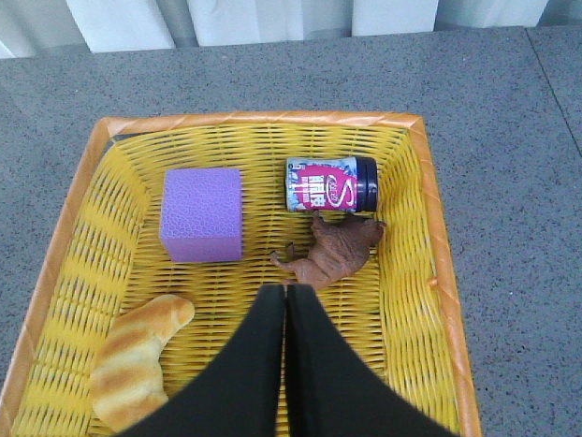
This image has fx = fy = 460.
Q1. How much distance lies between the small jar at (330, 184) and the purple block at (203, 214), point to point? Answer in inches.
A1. Approximately 4.3in

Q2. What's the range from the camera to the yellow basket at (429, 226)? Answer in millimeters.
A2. Approximately 351mm

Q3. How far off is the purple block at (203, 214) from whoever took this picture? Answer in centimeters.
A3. Approximately 35.5cm

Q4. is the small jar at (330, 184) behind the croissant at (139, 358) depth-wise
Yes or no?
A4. Yes

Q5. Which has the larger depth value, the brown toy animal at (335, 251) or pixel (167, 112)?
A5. Pixel (167, 112)

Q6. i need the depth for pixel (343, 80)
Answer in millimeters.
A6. Approximately 508mm

